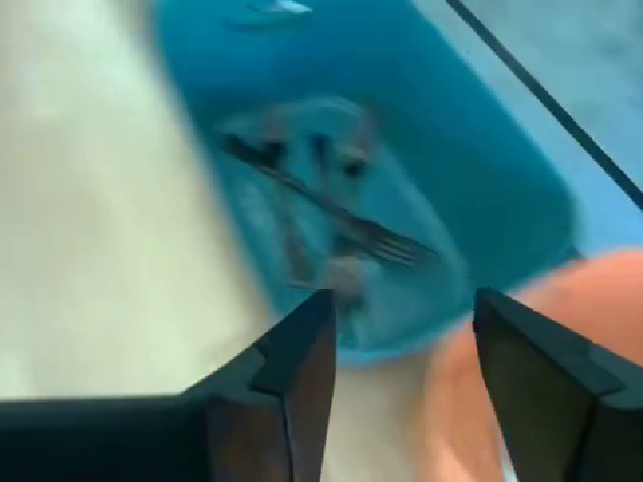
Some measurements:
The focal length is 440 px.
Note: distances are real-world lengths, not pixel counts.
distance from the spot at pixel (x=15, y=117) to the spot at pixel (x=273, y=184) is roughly 8.3 inches
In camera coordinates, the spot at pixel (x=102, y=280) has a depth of 12.2 inches.
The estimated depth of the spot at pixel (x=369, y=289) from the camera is 12.6 inches.
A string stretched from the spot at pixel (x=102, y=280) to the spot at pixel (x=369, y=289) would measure 7.3 inches.
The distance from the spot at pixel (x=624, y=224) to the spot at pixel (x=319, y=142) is 57.6 inches.
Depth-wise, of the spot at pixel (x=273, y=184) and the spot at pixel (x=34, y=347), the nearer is the spot at pixel (x=34, y=347).
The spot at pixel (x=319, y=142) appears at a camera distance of 14.9 inches.
